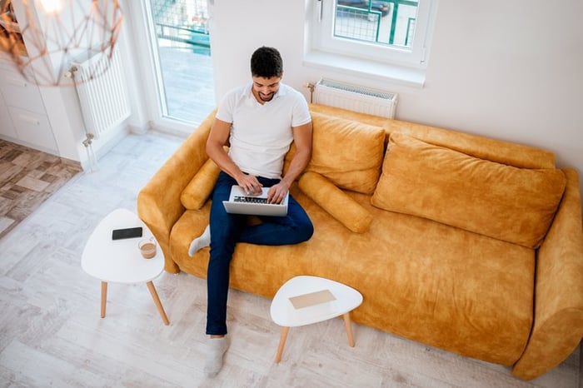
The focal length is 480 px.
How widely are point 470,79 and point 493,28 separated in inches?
10.9

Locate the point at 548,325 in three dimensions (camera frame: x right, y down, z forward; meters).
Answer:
(1.01, 0.52, 1.88)

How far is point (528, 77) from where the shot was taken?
238 cm

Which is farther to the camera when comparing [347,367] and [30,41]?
[30,41]

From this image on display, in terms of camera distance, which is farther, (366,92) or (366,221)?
(366,92)

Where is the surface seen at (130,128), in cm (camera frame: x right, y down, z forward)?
(-123, -50, 363)

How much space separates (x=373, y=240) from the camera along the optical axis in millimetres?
2297

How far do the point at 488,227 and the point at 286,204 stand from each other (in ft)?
3.22

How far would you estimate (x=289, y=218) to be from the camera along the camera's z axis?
7.37 feet

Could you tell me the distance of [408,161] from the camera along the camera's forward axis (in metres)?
2.38

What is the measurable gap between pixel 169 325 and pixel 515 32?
2.20 m

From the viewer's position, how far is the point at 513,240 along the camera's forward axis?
7.53 ft

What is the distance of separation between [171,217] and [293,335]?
2.72 feet

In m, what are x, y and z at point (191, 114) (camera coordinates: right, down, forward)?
(-0.76, -0.60, 3.61)

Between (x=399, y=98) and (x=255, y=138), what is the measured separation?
89 cm

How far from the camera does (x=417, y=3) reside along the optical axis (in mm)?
2553

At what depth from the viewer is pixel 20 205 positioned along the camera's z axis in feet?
9.68

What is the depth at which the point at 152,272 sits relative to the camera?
6.89ft

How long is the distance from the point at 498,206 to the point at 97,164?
2566 millimetres

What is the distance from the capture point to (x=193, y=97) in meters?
3.62

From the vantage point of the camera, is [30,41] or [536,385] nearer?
[536,385]
